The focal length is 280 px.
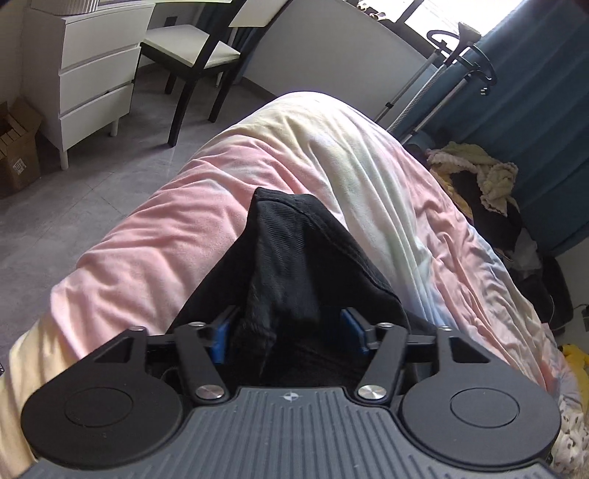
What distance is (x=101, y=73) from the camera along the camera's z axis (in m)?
0.59

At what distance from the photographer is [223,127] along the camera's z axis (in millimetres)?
1282

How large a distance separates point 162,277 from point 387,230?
0.28 m

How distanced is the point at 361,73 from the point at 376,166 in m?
1.25

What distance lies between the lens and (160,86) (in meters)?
1.22

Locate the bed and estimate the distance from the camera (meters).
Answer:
(166, 236), 0.216 meters

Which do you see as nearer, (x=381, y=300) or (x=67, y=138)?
(x=381, y=300)

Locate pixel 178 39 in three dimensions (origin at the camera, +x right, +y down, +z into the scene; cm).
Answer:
(-45.4, -84.0, 81.8)

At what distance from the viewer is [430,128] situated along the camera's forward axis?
1.33m

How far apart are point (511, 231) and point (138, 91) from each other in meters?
2.09

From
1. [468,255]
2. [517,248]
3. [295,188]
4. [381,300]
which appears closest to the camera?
[381,300]

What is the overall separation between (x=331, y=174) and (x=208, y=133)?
106.1 centimetres

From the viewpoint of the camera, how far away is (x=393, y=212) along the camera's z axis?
38.8 centimetres

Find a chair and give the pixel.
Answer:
(199,55)

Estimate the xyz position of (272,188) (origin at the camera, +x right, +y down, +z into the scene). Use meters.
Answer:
(-0.019, -0.061, 0.287)

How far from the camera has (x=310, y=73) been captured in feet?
4.67

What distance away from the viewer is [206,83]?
143.5 centimetres

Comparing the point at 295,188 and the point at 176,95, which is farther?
the point at 176,95

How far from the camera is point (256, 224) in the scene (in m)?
0.18
